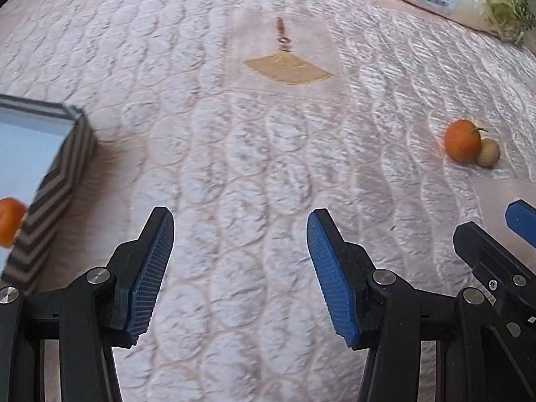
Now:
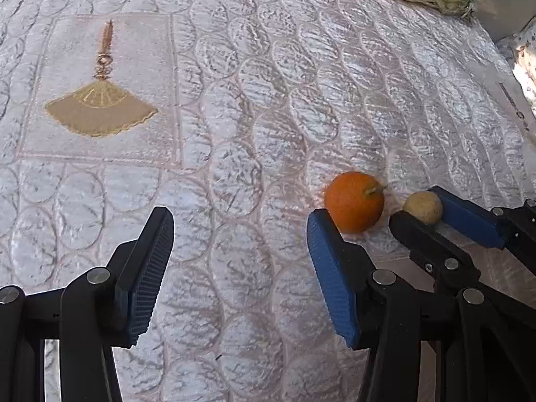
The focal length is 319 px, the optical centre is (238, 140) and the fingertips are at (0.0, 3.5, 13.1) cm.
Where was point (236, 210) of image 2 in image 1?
[393, 136]
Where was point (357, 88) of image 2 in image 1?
[451, 80]
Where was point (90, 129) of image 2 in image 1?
[285, 79]
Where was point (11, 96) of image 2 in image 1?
[207, 52]
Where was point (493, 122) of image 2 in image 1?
out of view
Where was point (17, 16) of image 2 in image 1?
[191, 1]
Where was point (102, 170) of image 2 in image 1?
[300, 104]
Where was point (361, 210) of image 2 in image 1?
[466, 146]
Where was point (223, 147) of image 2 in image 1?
[379, 100]
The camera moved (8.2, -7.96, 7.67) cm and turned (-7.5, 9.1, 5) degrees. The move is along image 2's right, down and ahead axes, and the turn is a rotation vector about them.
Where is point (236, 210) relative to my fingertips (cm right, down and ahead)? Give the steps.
In image 1: (393, 136)
Lens distortion: large, but it mostly cancels out here
With the camera's turn undone = (393, 136) rotated by (7.5, -9.1, -5) degrees = (333, 85)
Parallax in y = 85 − 210 = -125 px
Pixels from centre = 85 − 140 = -55 px
Depth = (focal length × move down − pixels from centre × move ahead) / parallax = (319 × (-7.96) − (-55) × 7.67) / (-125) = (-2539.24 − (-421.85)) / (-125) = -2117.39 / (-125) = 16.9 cm
Right of the camera = (x − centre x) × depth / focal length = (236 − 238) × 16.9 / 319 = -0.1 cm
Down from the camera = (y − centre y) × depth / focal length = (210 − 140) × 16.9 / 319 = 3.7 cm
From the fingertips = (right, down, depth) − fingertips = (-0.1, 3.7, 16.9) − (0.0, 3.5, 13.1) = (-0.1, 0.2, 3.8) cm
If I closed now, would that point be between the fingertips? no
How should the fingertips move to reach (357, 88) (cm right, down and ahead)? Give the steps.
In image 1: (451, 80)
Lens distortion: too large to triangulate
Estimated depth ≈ 21.8 cm
Right of the camera ≈ 8.7 cm
Down from the camera ≈ -3.8 cm
From the fingertips = (right, down, depth) − fingertips = (8.7, -3.8, 21.8) − (0.0, 3.5, 13.1) = (8.7, -7.3, 8.7) cm
If I closed now, would that point be between the fingertips? no
